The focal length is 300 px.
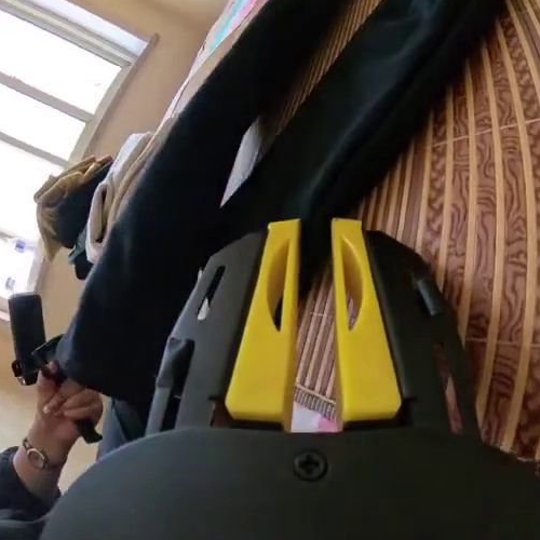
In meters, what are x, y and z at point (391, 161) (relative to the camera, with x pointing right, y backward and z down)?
(0.072, -0.163, -0.064)

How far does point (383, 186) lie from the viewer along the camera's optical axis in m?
0.166

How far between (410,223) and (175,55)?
2114mm

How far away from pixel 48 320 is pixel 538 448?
2.016 metres

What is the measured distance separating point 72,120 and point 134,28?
2.295ft

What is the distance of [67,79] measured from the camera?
1483 mm

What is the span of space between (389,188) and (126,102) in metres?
1.927

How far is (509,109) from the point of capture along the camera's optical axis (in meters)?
0.105

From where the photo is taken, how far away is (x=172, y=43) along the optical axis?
158.5cm

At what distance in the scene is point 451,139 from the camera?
0.131m

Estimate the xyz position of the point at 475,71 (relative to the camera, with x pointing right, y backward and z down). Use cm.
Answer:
(11.6, -12.2, -11.1)

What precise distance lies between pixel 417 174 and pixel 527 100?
72 millimetres

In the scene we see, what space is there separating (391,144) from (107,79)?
7.257 feet

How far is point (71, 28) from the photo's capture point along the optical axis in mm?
1370

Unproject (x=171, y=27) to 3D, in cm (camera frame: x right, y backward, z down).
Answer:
(-71.0, -154.7, -155.4)

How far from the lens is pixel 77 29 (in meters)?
1.389

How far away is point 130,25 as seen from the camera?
56.07 inches

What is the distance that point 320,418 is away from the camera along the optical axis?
16.0 centimetres
